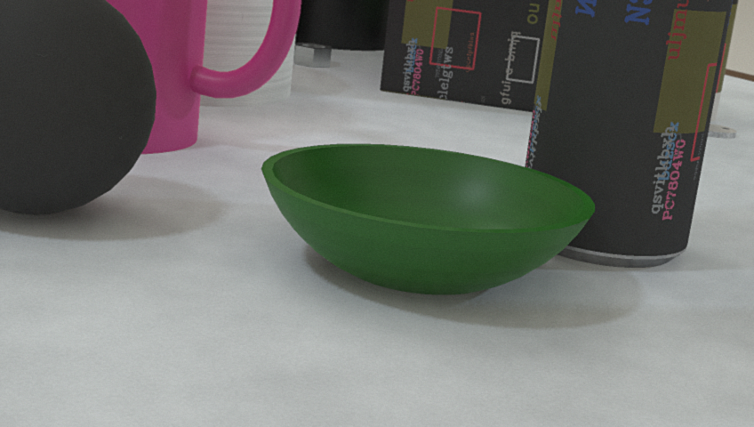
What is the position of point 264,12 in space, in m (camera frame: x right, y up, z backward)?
(-0.049, 0.087, -0.536)

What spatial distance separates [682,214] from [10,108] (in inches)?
7.61

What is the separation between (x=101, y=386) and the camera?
247 mm

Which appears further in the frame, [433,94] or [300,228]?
[433,94]

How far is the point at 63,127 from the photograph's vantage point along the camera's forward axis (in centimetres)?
32.2

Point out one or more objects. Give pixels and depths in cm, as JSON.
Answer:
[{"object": "nut", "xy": [312, 55], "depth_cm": 66.5}]

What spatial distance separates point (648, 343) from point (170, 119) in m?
0.21

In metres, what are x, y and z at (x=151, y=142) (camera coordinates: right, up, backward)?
(-0.080, 0.025, -0.438)

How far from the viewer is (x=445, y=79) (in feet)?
2.00

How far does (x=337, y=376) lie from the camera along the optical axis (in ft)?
0.87

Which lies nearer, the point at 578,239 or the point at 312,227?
the point at 312,227

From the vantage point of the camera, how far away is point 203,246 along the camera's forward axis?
1.123 feet

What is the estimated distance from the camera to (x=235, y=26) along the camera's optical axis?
52.8 cm

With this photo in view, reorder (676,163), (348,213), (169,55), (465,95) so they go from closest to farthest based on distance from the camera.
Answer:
(348,213) → (676,163) → (169,55) → (465,95)

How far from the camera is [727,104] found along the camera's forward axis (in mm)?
705

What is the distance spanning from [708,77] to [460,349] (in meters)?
0.12

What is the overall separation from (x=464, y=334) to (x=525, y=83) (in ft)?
1.06

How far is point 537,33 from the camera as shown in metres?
0.60
